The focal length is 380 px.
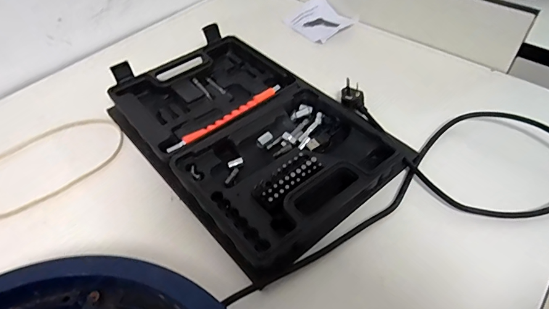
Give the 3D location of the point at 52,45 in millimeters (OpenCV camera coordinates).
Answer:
(-344, -169, 581)

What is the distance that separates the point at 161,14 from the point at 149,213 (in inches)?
17.48

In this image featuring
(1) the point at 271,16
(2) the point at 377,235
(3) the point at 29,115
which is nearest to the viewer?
(2) the point at 377,235

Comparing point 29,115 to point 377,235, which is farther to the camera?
point 29,115

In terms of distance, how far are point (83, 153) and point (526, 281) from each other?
1.672ft

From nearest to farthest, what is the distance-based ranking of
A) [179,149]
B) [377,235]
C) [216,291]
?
[216,291]
[377,235]
[179,149]

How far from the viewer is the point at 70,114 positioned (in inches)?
20.53

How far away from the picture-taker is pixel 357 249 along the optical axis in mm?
379

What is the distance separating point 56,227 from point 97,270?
0.161 meters

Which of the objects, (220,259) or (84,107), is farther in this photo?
(84,107)

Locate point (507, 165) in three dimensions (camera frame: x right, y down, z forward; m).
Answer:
(0.306, 0.015, 0.492)

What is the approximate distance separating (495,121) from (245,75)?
34.2 centimetres

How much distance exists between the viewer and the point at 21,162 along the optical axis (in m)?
0.461

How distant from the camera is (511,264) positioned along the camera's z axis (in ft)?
1.228

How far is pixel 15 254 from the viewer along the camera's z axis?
0.383m

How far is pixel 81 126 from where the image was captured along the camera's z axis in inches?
19.91

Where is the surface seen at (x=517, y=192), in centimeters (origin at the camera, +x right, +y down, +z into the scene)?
(32.0, 5.0, 49.5)

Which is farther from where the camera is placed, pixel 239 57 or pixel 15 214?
pixel 239 57

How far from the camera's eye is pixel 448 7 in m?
0.573

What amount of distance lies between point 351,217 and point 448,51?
0.368 metres

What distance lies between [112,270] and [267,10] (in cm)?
58.4

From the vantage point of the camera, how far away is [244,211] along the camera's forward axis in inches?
14.92

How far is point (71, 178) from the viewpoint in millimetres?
446
